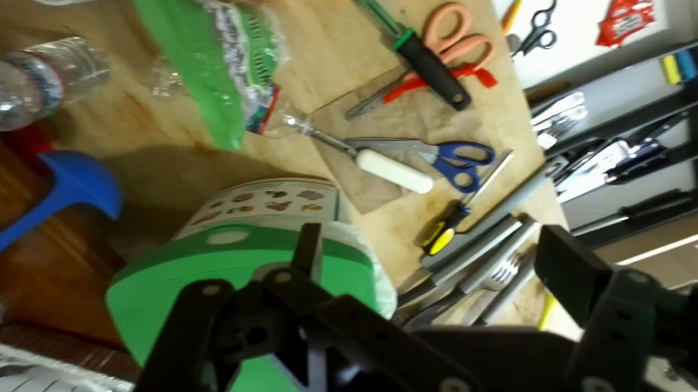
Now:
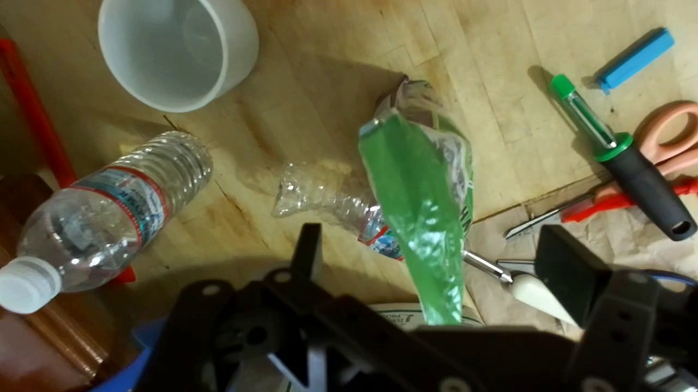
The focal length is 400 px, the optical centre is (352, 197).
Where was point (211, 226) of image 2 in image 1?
[120, 121]
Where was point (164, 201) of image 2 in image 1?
[62, 79]
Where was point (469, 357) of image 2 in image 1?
on the gripper
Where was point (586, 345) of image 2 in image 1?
on the gripper
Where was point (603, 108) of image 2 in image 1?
[395, 9]
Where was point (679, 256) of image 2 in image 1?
[474, 128]
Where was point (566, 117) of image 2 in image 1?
[369, 17]
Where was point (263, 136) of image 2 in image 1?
[148, 41]
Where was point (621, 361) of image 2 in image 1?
on the gripper
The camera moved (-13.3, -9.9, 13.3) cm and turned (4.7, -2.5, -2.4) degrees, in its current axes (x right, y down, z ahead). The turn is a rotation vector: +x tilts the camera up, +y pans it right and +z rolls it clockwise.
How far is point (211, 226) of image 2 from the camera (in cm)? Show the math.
In image 1: (120, 121)
Lens distortion: small
Without the rotation = (120, 121) rotated by (-4.7, 2.5, 2.4) degrees = (148, 147)
Shift in y = 147 - 226 = -79 px
Pixels from centre = 147 - 197 = -50 px
Depth = (focal length * move down - pixels from centre * move ahead) / shift = (400 * (-9.9) - (-50) * 13.3) / (-79) = (-3960 - (-665)) / (-79) = -3295 / (-79) = 41.7 cm
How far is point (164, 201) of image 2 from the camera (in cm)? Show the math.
In image 1: (62, 79)
Lens distortion: small
Without the rotation = (62, 79) rotated by (-4.7, 2.5, 2.4) degrees = (98, 106)
Shift in y = 106 - 201 = -95 px
Pixels from centre = 106 - 197 = -91 px
Depth = (focal length * move down - pixels from centre * move ahead) / shift = (400 * (-9.9) - (-91) * 13.3) / (-95) = (-3960 - (-1210.3)) / (-95) = -2749.7 / (-95) = 28.9 cm
